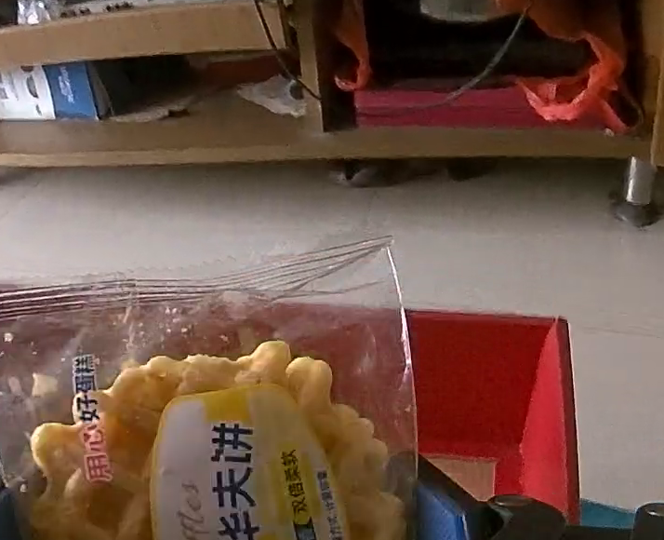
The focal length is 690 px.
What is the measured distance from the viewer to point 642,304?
2.395 feet

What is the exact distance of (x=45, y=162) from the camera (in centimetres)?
93.6

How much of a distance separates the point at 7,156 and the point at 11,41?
0.193m

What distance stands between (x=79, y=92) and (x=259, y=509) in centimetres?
96.3

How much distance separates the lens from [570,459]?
7.60 inches

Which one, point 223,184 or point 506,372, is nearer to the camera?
point 506,372

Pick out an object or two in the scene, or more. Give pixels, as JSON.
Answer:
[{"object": "clear waffle bag", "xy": [202, 473]}]

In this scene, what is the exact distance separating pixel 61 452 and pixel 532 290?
71.3cm

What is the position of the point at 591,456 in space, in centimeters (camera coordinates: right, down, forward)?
(24.0, 16.3, 58.5)

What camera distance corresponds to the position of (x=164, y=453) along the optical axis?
0.114 m

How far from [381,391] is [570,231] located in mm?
771

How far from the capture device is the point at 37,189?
1.081 m

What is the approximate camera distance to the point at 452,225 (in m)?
0.876

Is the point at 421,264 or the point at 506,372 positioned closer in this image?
the point at 506,372

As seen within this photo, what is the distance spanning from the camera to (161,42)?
773mm

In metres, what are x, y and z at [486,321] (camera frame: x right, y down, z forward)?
(0.059, 0.019, 0.260)

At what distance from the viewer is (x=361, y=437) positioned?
0.126m

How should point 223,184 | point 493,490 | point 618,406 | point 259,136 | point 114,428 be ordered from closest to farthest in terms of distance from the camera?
point 114,428, point 493,490, point 618,406, point 259,136, point 223,184
